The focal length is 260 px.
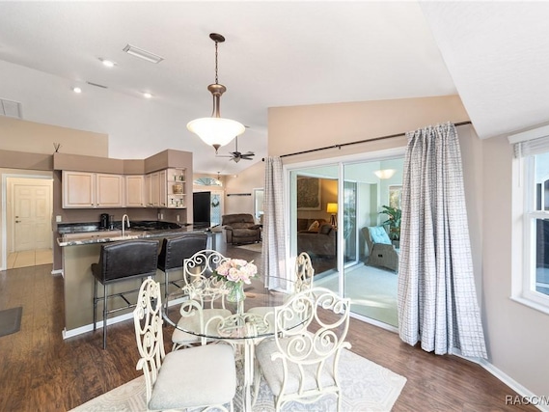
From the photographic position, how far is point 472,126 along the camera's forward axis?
7.75ft

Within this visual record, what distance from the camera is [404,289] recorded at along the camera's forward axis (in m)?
2.60

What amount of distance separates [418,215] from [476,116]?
3.15ft

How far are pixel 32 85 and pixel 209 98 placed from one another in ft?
9.63

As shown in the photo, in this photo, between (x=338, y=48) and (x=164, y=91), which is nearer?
(x=338, y=48)

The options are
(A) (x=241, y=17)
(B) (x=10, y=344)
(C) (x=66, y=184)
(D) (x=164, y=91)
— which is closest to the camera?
(A) (x=241, y=17)

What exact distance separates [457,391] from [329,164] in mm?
2645

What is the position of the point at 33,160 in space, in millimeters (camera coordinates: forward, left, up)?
(4934, 4784, 897)

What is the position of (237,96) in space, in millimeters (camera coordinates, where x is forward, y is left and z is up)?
(3653, 533, 1578)

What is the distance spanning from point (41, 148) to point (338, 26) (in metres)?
6.29

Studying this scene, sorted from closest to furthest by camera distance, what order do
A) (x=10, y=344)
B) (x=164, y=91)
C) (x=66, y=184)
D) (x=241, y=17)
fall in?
(x=241, y=17) < (x=10, y=344) < (x=164, y=91) < (x=66, y=184)

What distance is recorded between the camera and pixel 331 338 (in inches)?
105

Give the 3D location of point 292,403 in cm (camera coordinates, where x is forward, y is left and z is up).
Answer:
(184, -13, -143)

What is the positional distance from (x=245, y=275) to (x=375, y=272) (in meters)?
2.37

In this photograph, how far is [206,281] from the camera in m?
2.39

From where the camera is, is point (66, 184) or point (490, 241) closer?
point (490, 241)

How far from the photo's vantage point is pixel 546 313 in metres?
1.83

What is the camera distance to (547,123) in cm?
181

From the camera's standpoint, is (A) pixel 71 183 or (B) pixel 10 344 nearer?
(B) pixel 10 344

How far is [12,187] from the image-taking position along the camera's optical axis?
6.63 metres

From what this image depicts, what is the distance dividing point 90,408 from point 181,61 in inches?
127

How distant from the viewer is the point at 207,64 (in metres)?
2.82

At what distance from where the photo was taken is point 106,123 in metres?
5.51
